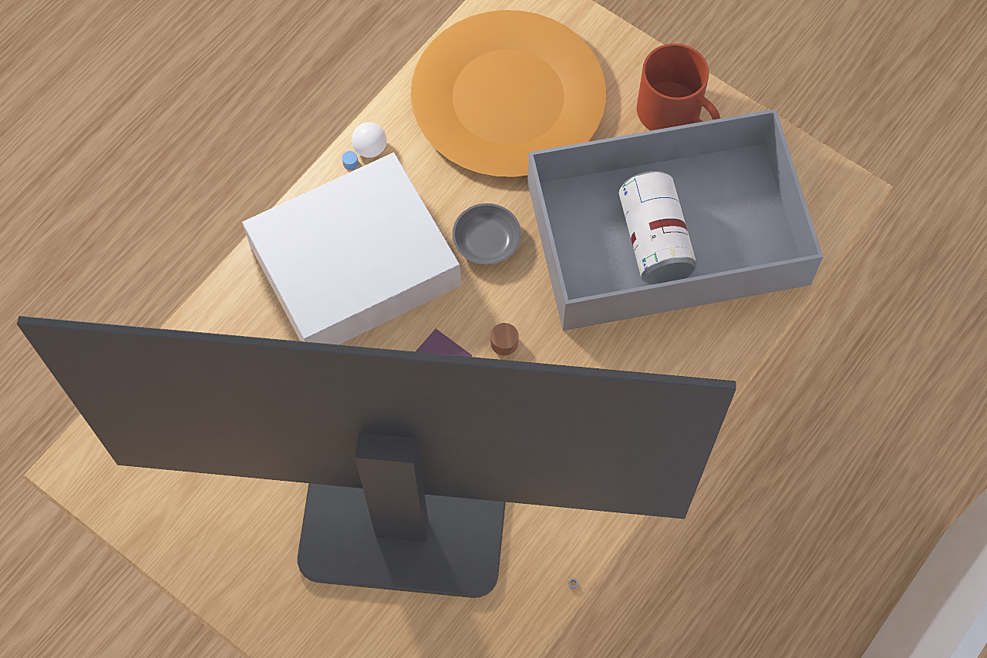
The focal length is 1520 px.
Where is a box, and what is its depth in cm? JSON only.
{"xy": [353, 253], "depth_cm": 175.4}
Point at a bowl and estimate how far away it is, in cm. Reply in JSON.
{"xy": [486, 233], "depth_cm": 182.5}
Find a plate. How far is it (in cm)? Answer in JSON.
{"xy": [506, 90], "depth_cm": 190.5}
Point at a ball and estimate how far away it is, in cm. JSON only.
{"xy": [368, 139], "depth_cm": 183.5}
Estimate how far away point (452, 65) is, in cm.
191.5
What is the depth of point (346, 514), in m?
1.679
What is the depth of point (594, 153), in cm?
181.3
